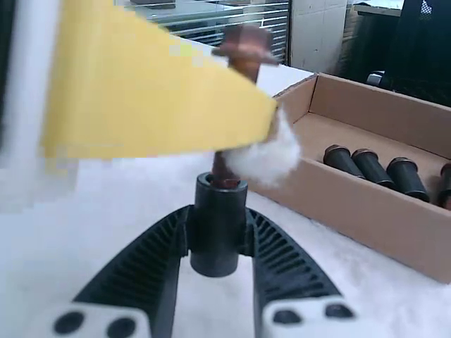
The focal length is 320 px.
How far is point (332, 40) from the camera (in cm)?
130.1
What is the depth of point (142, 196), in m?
0.216
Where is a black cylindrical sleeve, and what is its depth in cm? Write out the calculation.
Position in the image: (217, 204)
Endpoints: (187, 222), (244, 228)
Apparent span = √((244 - 187)² + (228 - 222)²) = 57 px
Physical span ≈ 2.1 cm
Depth = focal length · physical span / apparent span = 320 · 2.1 / 57 = 11.8 cm
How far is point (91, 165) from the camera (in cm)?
24.4
